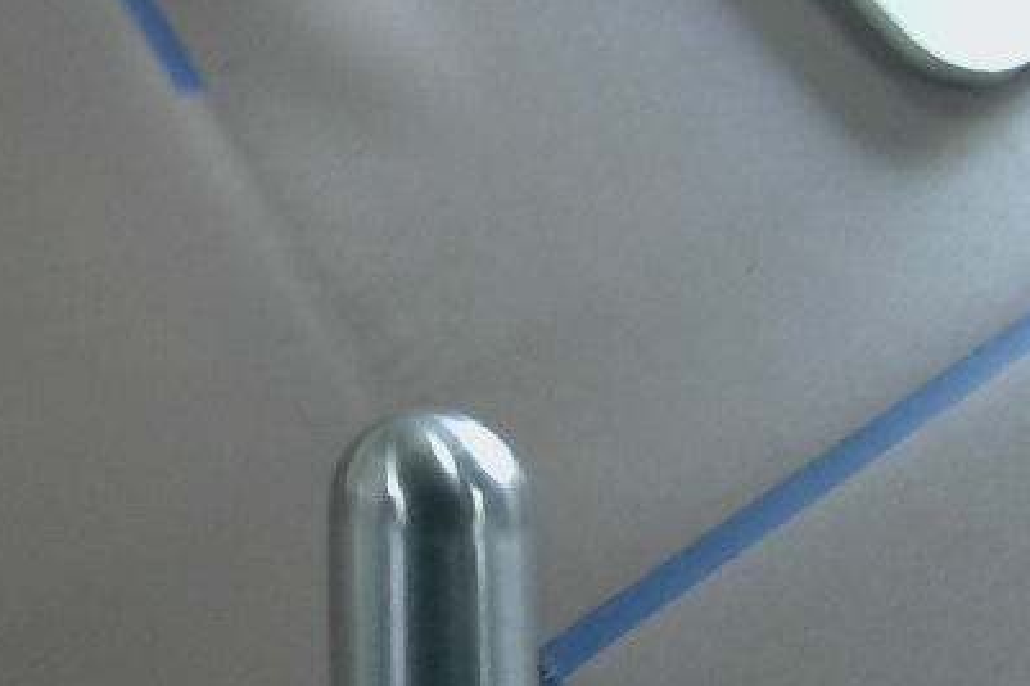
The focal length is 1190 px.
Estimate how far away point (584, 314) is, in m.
0.376
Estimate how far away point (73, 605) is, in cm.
31.4
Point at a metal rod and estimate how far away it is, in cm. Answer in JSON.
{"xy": [430, 517], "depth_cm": 13.1}
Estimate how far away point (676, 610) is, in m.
0.336
